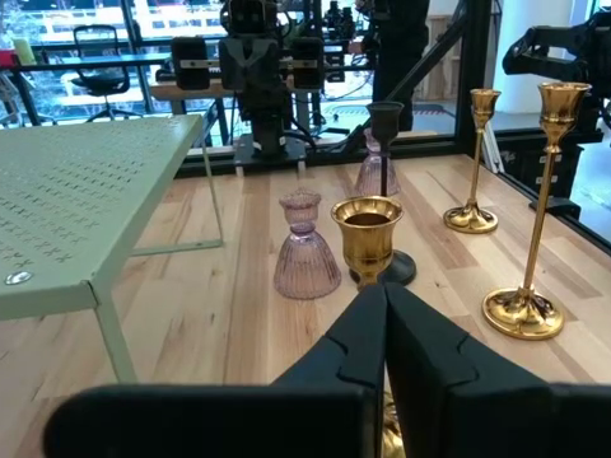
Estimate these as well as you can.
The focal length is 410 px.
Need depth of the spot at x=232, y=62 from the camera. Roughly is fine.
Looking through the camera, the spot at x=232, y=62 is about 53 cm away.
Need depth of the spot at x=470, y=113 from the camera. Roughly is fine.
Looking through the camera, the spot at x=470, y=113 is about 73 cm away.
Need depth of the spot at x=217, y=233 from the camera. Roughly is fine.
Looking through the camera, the spot at x=217, y=233 is about 55 cm away.
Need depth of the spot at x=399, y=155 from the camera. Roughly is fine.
Looking through the camera, the spot at x=399, y=155 is about 77 cm away.
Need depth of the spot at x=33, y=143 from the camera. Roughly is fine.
Looking through the camera, the spot at x=33, y=143 is about 40 cm away.
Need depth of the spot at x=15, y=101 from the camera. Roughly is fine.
Looking through the camera, the spot at x=15, y=101 is about 409 cm away.
